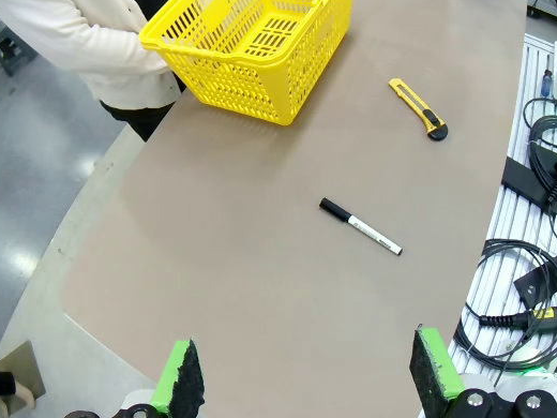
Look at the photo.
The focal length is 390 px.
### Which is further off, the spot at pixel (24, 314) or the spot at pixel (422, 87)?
I'd go with the spot at pixel (24, 314).

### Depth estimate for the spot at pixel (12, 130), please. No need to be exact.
The camera is 2258 mm from the spot at pixel (12, 130).

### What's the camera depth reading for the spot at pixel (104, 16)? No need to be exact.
Depth: 599 mm.

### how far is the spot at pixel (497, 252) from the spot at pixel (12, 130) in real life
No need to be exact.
Roughly 2881 mm in a straight line.

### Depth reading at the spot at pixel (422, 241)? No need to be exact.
I'd say 517 mm.

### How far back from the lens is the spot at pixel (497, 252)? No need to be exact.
615 mm from the camera.

